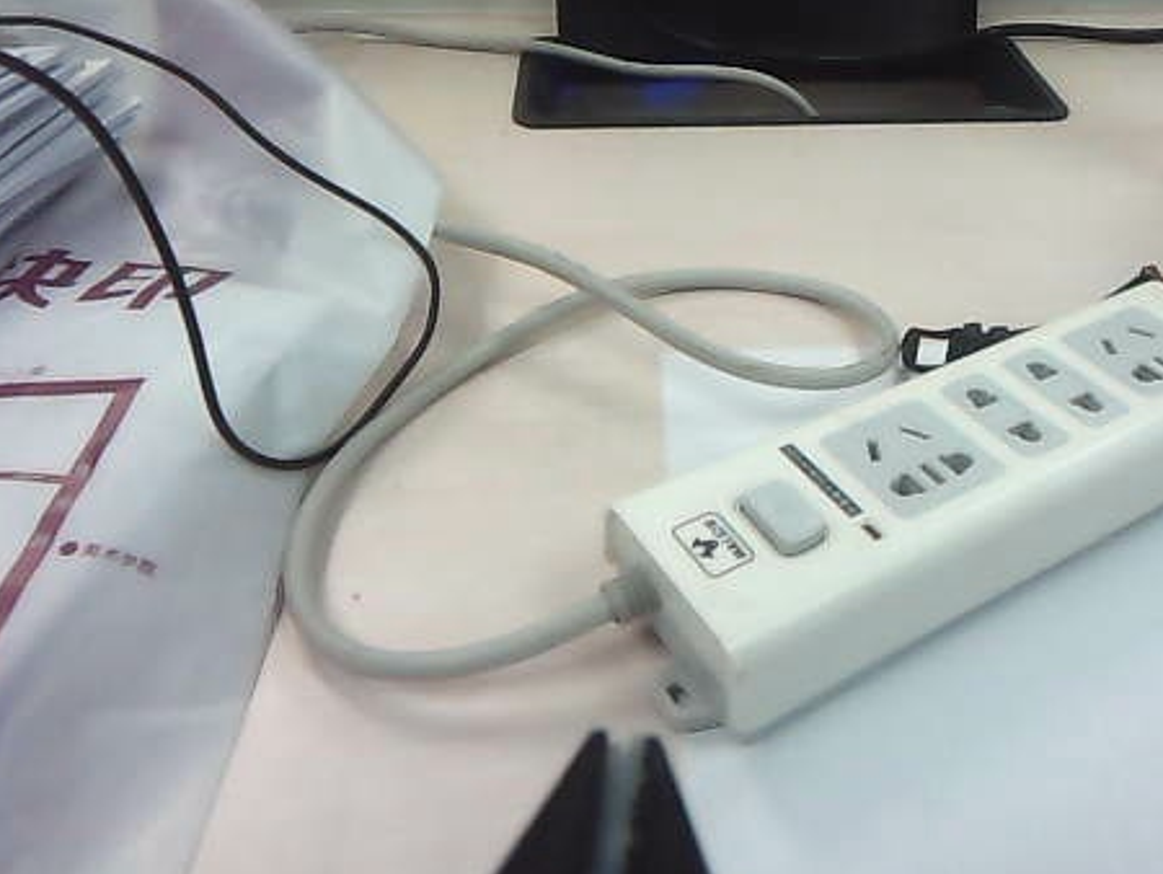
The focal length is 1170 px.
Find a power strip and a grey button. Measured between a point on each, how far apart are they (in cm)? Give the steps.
Power strip: pixel (805, 554), depth ≈ 26.6 cm
Grey button: pixel (776, 508), depth ≈ 27.5 cm
Offset across the image ≈ 1.1 cm
Depth offset = 27.5 − 26.6 = 0.9 cm
Distance = √(offset across the image² + depth offset²) = √(1.1² + 0.9²) = 1.4 cm
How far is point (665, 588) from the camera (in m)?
0.263
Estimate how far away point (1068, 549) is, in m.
0.304
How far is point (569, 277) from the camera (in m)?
0.361
